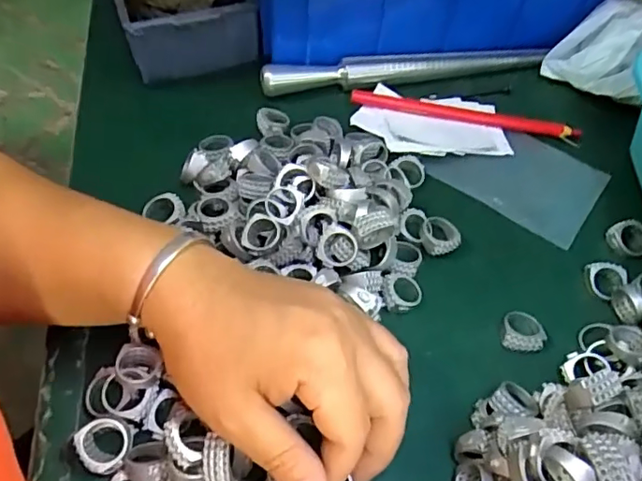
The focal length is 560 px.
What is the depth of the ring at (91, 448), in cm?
25.5
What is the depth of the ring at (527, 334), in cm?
31.0
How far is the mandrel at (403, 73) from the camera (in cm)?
41.9
